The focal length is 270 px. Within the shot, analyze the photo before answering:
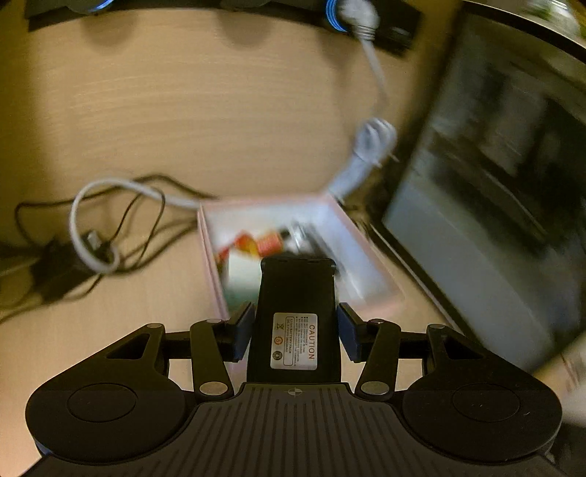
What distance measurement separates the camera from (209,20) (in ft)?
0.683

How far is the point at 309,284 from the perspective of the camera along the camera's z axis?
0.152 m

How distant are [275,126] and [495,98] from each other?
0.293m

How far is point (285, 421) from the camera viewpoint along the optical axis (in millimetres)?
50

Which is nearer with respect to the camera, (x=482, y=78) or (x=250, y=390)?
(x=250, y=390)

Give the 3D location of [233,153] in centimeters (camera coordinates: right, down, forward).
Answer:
(-7.7, -11.8, 34.2)

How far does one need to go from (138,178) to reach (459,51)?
17.91 inches

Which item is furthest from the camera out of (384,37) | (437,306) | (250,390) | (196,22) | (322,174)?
(322,174)

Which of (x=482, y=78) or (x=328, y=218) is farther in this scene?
(x=328, y=218)

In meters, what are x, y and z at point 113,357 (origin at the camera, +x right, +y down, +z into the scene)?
(-0.057, 0.036, 0.068)

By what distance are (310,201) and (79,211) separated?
333 mm

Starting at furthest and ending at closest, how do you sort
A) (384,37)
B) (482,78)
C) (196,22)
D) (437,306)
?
1. (437,306)
2. (384,37)
3. (482,78)
4. (196,22)

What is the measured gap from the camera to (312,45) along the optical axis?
0.899 feet

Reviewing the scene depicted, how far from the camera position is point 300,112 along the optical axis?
1.117ft

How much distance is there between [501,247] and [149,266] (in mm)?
449

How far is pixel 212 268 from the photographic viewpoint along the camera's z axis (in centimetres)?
26.8

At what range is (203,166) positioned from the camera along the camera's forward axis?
333 millimetres

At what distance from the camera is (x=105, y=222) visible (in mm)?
314

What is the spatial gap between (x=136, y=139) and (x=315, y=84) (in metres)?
0.234

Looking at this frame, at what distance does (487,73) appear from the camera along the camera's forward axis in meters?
0.229

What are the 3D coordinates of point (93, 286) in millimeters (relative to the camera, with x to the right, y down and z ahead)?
(-252, 55, 277)

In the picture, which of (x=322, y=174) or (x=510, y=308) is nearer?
(x=510, y=308)

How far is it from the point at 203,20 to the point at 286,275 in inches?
10.69
